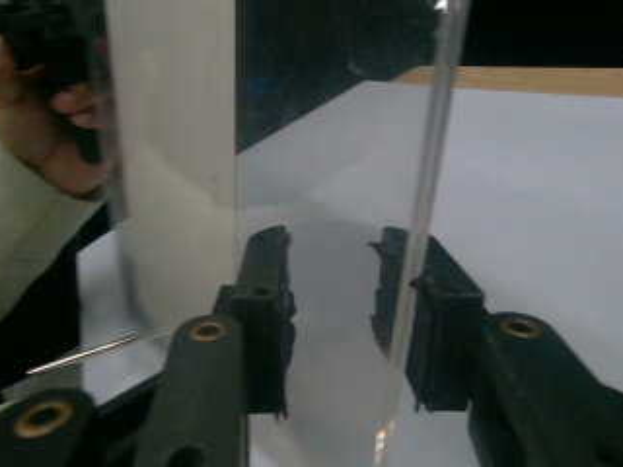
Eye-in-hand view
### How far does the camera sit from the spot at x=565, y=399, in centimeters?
Around 5.4 cm.

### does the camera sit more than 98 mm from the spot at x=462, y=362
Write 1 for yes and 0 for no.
0

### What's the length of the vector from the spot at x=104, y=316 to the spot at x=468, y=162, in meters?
The distance is about 0.355 m.

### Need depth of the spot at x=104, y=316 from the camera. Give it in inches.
15.0 in or so.

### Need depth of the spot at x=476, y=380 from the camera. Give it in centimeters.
7.2 cm from the camera.

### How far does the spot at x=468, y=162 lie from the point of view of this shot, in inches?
Roughly 14.7 in from the viewpoint.

